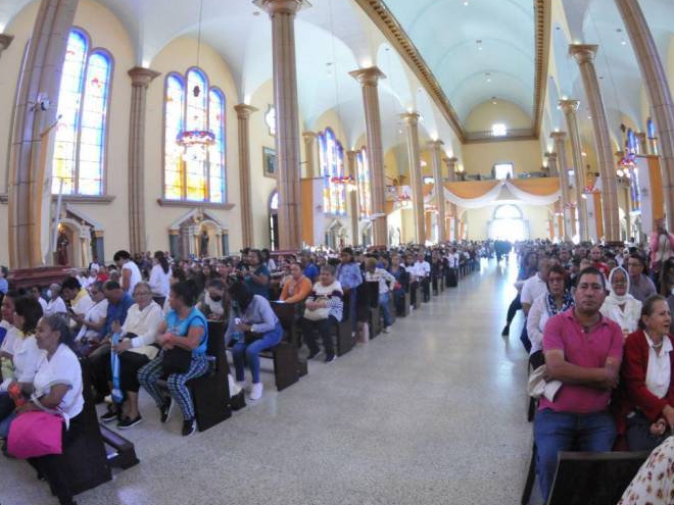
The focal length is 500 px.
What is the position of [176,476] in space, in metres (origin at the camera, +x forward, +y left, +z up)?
(3.00, 1.01, -1.41)

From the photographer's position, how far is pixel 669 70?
19877 mm

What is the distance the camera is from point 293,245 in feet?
35.8

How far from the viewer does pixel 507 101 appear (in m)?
44.1

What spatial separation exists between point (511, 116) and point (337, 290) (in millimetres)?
42866

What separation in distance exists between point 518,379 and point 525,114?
4411 centimetres

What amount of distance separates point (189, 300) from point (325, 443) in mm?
1493

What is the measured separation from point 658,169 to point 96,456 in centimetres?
1170

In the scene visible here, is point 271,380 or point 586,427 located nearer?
point 586,427

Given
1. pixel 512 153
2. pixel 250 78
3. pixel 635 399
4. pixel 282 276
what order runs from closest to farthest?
1. pixel 635 399
2. pixel 282 276
3. pixel 250 78
4. pixel 512 153

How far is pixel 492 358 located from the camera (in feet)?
19.2

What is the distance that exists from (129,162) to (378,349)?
47.4 feet

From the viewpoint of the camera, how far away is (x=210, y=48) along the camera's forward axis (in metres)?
21.2

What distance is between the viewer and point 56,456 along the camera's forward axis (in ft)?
8.37

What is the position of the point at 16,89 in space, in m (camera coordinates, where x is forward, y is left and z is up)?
(14.43, 9.57, 4.88)

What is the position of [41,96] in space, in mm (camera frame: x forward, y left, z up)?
(6995, 4273, 2254)

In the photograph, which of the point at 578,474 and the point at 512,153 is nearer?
the point at 578,474

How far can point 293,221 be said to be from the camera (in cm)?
1095

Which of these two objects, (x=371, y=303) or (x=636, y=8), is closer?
(x=371, y=303)

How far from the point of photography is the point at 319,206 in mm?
11500

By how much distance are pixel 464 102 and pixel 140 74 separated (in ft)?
100

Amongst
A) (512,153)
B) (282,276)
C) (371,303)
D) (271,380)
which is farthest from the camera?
(512,153)

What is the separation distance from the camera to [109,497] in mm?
2759
